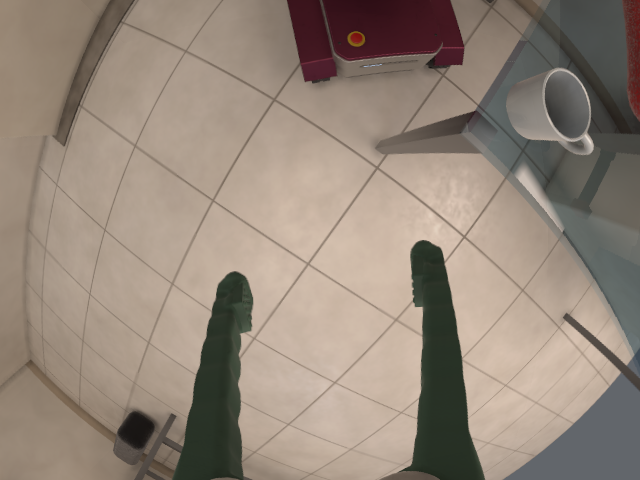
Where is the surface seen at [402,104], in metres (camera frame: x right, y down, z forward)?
(0.297, -0.488, 0.940)

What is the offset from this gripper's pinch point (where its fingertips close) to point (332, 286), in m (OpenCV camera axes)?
(0.044, 0.165, 0.979)

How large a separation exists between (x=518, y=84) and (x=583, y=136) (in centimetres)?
8.5

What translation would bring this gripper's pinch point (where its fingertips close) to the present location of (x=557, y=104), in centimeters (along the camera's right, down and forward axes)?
(25.1, -16.8, 4.4)

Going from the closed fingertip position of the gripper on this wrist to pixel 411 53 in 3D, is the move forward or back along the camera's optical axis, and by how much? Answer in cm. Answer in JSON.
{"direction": "forward", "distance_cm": 48.9}

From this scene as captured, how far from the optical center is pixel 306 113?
38.17 inches

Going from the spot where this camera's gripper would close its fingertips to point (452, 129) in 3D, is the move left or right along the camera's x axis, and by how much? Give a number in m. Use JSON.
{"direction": "right", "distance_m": 0.160}

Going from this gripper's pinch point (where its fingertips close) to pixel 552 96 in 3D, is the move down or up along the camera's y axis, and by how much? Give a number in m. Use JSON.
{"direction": "up", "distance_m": 0.177}

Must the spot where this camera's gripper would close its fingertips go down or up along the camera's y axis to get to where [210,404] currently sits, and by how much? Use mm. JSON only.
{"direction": "down", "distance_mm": 27}

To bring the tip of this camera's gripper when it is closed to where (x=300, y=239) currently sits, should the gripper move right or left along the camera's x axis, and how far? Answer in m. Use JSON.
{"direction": "left", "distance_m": 0.080}

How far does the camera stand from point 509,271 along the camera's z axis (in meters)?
1.10

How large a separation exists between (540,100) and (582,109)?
0.07 meters

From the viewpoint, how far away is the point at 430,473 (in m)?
0.04

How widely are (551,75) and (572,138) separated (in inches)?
2.62

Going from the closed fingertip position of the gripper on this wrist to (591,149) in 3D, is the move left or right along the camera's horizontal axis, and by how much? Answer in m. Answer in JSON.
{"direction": "right", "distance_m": 0.269}

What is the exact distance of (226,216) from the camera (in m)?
1.09

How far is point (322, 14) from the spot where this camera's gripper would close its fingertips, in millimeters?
871

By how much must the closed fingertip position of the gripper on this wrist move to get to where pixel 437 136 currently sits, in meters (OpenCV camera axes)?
(0.157, -0.165, 0.191)

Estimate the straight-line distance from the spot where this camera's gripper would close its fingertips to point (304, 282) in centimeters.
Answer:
99.4

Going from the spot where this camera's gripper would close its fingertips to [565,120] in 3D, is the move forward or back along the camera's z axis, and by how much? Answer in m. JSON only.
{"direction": "forward", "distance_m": 0.037}
